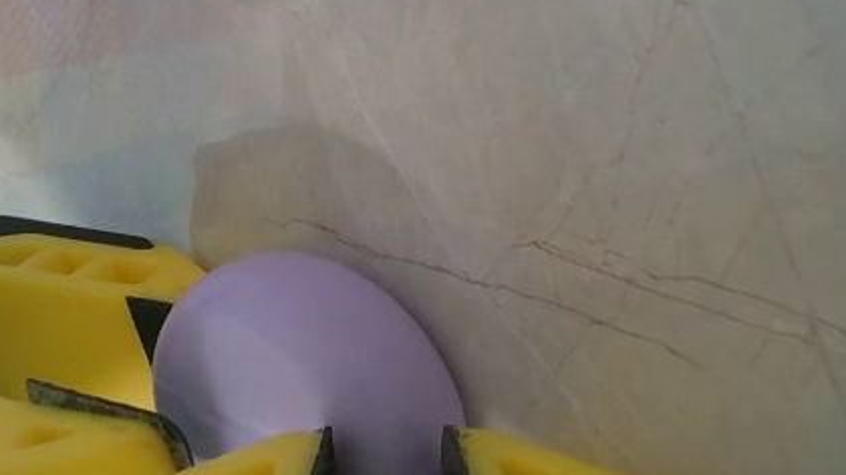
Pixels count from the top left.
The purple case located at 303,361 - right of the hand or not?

No

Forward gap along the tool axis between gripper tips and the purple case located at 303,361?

Approximately 1.1 cm

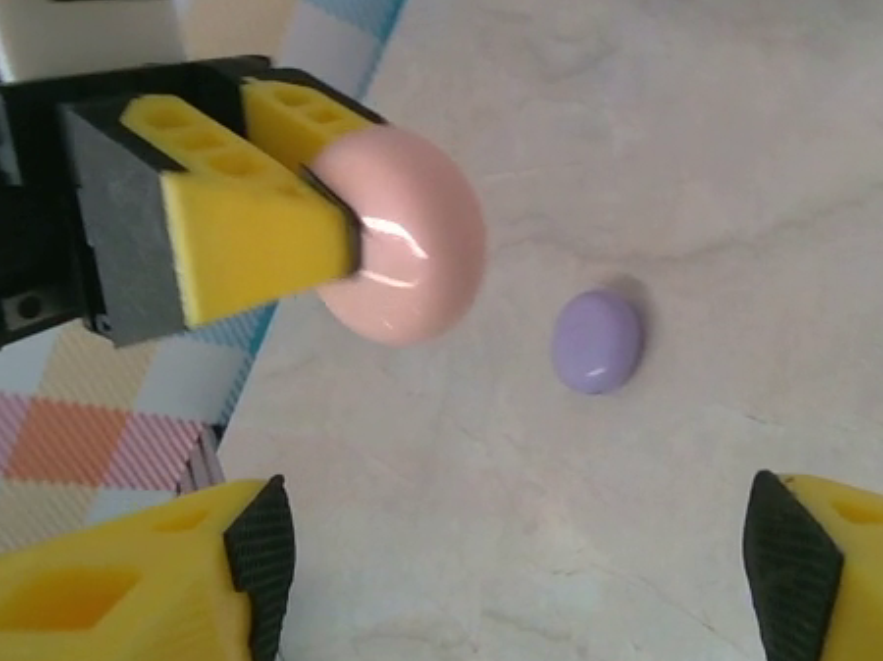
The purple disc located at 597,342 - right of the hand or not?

Yes

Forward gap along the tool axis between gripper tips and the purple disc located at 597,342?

Approximately 22.7 cm

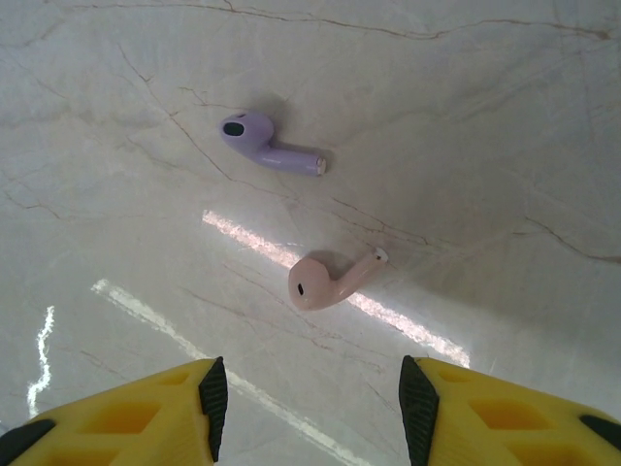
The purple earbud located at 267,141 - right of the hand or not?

No

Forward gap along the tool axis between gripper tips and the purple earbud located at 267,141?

Approximately 4.7 cm

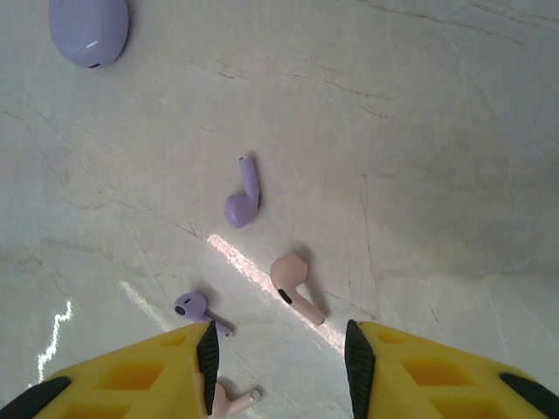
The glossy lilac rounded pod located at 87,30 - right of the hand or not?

No

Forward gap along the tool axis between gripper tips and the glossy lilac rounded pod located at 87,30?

Approximately 12.8 cm

